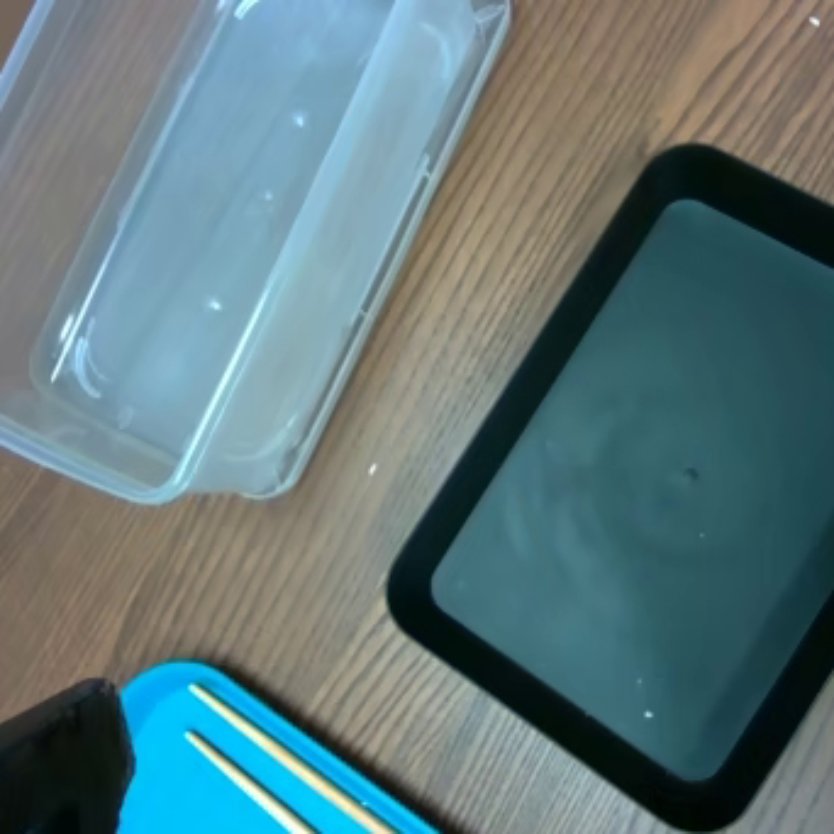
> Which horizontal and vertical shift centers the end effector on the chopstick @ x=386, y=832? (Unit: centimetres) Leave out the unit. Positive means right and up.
-5.7, -26.7
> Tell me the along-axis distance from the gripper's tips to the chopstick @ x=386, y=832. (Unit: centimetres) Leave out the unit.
19.9
